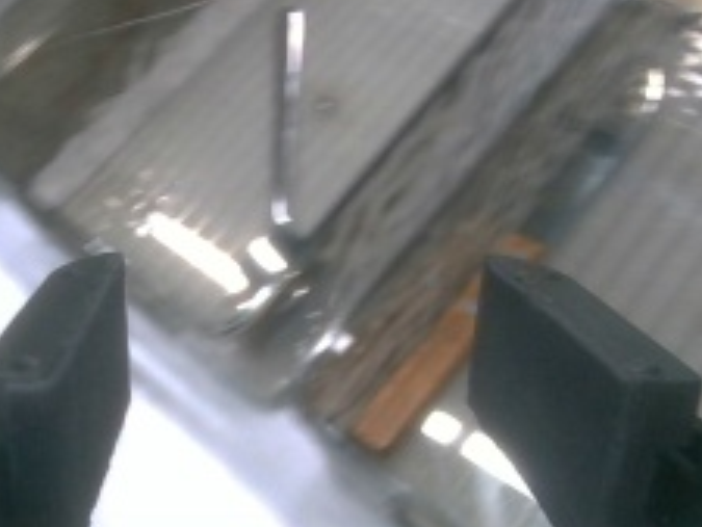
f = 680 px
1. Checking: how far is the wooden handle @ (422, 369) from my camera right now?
242 millimeters.
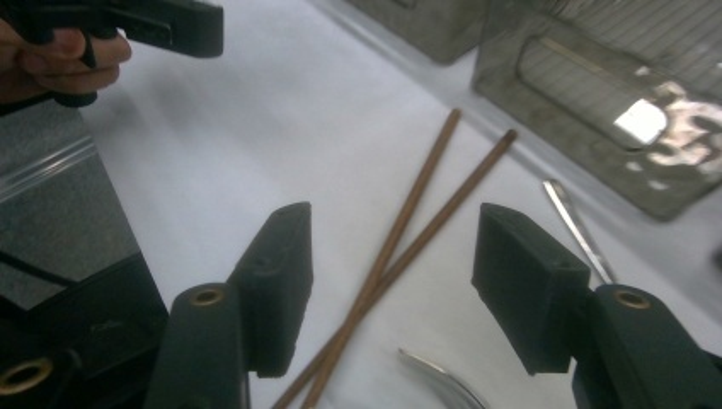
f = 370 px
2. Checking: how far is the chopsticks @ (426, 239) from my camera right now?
208 millimeters.
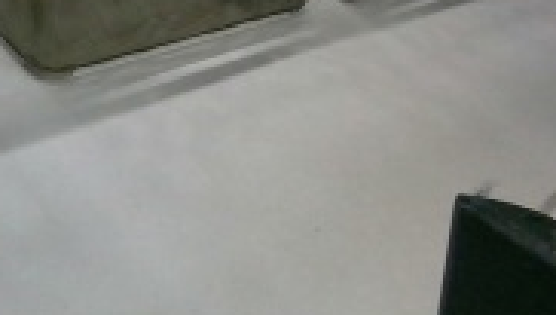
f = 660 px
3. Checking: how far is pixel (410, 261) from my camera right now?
217 millimeters.
